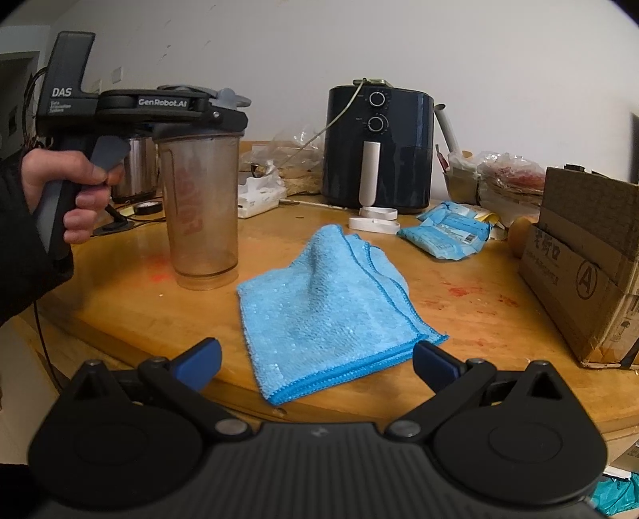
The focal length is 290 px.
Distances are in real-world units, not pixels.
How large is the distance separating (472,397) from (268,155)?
0.942 m

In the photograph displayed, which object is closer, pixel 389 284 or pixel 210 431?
pixel 210 431

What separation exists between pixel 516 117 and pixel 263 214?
960 millimetres

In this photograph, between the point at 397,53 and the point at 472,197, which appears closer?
the point at 472,197

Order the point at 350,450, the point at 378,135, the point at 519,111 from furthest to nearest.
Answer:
1. the point at 519,111
2. the point at 378,135
3. the point at 350,450

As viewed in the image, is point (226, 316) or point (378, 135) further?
point (378, 135)

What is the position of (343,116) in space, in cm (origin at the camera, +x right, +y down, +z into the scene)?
(5.7, -33.5, 58.2)

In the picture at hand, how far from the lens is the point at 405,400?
17.2 centimetres

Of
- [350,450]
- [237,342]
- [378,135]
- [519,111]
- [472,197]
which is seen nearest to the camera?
[350,450]

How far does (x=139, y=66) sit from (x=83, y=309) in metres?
1.561

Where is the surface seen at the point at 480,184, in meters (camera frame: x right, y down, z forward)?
(0.364, -0.192, 0.571)

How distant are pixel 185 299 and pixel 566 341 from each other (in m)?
0.394

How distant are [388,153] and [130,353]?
1.916 ft

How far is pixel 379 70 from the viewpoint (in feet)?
2.847

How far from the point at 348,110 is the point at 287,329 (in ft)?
1.748

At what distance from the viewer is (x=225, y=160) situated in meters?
0.251

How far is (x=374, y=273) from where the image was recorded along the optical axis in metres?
0.291

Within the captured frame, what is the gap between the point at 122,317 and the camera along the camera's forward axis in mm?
234

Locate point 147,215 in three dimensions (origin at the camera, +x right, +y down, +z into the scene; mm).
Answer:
(-379, -122, 578)

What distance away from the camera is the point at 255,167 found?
90.4 cm

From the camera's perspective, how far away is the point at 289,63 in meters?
0.936

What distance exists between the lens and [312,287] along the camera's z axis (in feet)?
0.812

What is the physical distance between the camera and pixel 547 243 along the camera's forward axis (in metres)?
0.288
